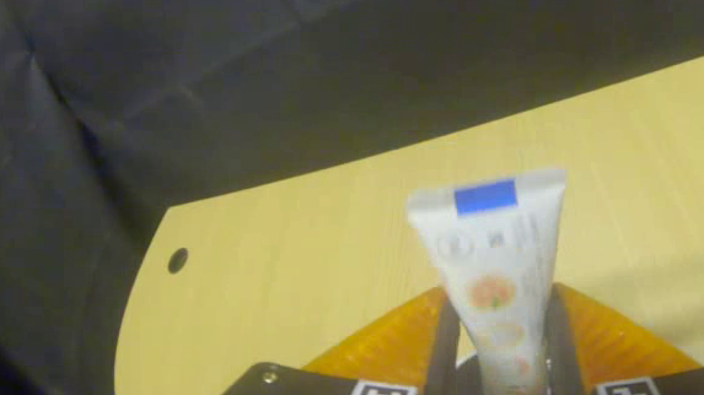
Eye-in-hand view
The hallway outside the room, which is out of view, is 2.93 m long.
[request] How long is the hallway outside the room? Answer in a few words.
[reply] 2.93 m
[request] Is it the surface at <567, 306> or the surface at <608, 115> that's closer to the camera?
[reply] The surface at <567, 306>
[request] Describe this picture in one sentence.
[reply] A gripper with orange fingers holds a white squeeze tube above a pale wooden surface, with dark fabric behind it.
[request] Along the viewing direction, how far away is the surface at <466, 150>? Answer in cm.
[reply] 40.9 cm
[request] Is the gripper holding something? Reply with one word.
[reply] Yes
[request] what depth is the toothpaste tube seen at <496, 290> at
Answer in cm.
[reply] 10.7 cm
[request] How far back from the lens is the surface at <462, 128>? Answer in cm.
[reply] 51.9 cm
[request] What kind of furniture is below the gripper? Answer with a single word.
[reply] Table
